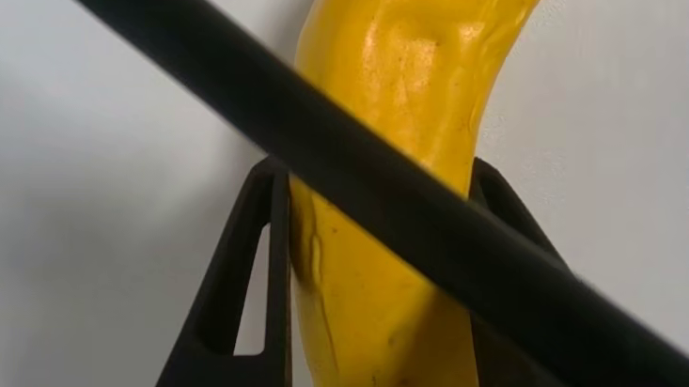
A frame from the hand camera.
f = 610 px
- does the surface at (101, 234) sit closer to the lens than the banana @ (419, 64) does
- No.
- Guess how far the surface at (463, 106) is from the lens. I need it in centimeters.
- 10.9 cm.
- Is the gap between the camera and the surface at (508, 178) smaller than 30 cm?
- Yes.
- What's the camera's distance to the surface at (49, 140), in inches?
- 6.3 in.
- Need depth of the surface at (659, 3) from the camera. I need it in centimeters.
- 14.3 cm.
